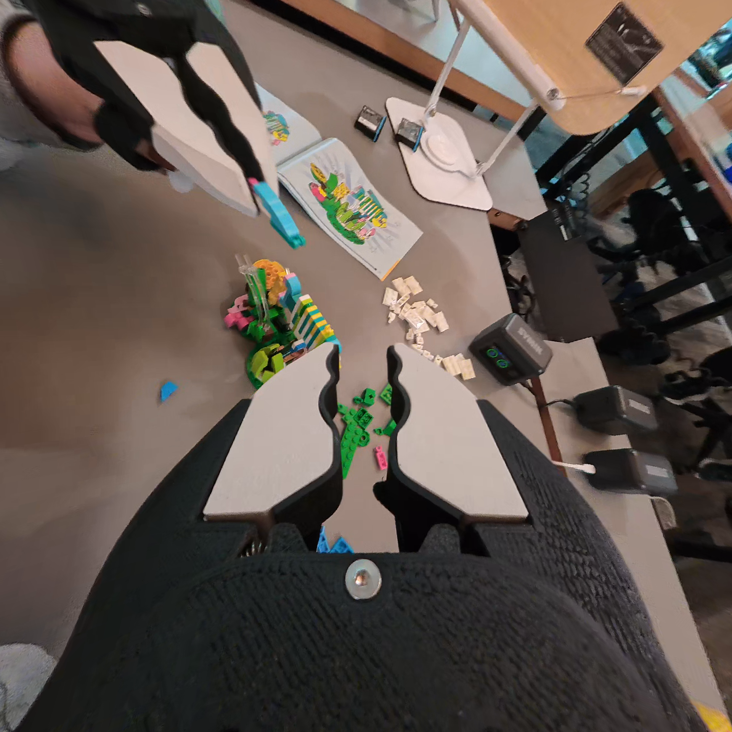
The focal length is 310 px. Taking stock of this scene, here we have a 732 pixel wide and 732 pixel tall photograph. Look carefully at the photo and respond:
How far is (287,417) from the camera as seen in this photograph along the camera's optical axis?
0.287 feet

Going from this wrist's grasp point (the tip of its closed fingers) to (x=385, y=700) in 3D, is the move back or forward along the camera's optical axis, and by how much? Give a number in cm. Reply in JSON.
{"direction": "back", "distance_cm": 10.6}

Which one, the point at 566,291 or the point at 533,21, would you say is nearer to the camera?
the point at 533,21

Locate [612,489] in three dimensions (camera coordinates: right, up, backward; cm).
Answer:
(30.6, -15.3, -38.0)

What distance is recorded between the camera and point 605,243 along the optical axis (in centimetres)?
216.4

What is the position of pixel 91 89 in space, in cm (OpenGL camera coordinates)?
(-12.9, 13.0, -14.4)

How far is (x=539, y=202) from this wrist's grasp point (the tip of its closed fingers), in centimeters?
67.3

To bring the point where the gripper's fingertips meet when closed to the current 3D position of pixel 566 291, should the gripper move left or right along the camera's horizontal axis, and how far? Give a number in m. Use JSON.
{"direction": "right", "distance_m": 0.331}

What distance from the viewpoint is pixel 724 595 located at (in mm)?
1487

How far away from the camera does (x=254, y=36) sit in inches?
17.79

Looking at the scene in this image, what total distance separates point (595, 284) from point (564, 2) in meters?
0.343

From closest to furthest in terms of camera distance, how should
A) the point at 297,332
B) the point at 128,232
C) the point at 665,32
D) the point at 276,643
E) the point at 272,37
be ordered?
the point at 276,643 → the point at 297,332 → the point at 128,232 → the point at 665,32 → the point at 272,37

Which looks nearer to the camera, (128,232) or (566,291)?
(128,232)

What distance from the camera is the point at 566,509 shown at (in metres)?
0.064

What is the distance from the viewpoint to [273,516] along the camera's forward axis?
0.064m

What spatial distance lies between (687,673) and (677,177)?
1.805 metres

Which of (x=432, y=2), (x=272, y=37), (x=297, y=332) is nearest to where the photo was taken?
(x=297, y=332)

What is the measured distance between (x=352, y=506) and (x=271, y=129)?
1.478ft

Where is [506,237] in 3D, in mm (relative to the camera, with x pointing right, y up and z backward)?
(281, 257, -616)

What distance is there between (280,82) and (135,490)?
1.789 feet

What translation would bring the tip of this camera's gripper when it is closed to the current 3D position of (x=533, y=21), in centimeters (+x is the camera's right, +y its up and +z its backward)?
(20.3, 40.7, -22.6)

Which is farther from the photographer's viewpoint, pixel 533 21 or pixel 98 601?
pixel 533 21

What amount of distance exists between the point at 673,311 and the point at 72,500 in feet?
10.756

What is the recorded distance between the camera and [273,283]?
286mm

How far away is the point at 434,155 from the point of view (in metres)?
0.511

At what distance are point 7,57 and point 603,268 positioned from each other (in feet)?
6.886

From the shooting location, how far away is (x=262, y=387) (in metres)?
0.100
